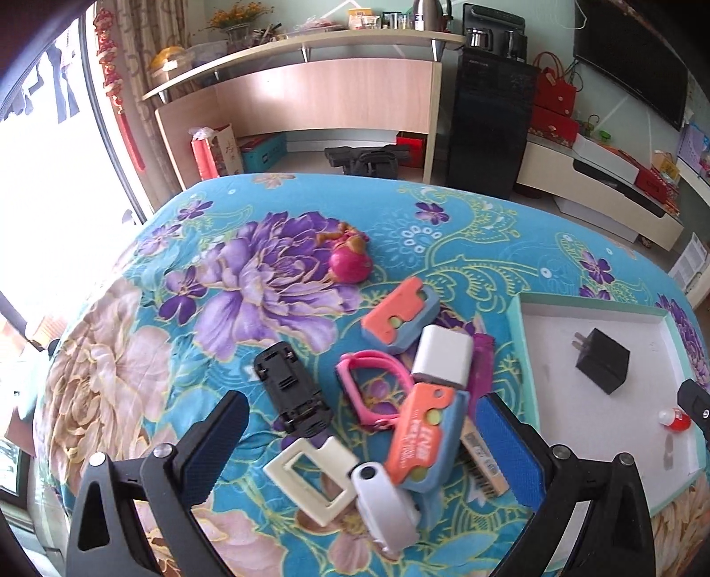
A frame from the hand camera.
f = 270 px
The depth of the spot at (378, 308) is 0.22 meters.
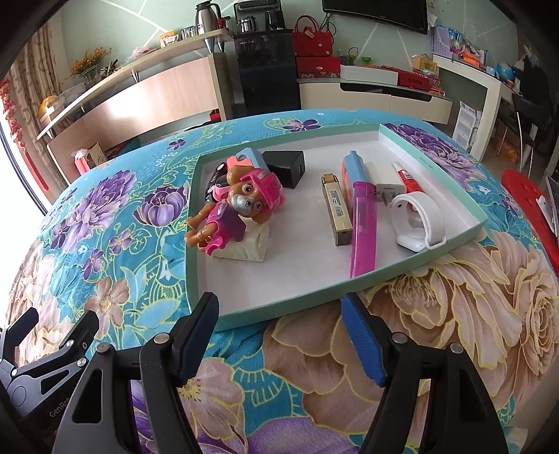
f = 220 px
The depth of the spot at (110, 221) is 0.25 meters.
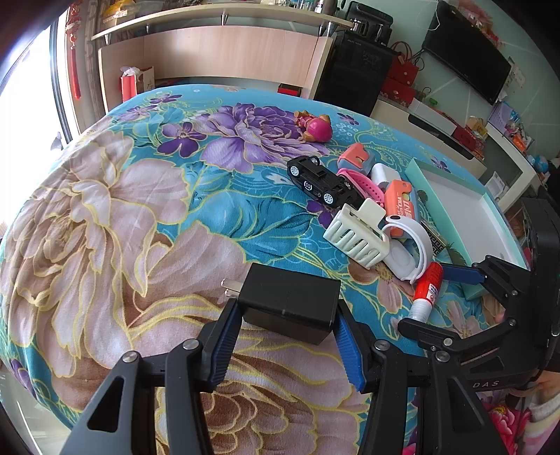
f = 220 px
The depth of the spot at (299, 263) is 0.17 meters.
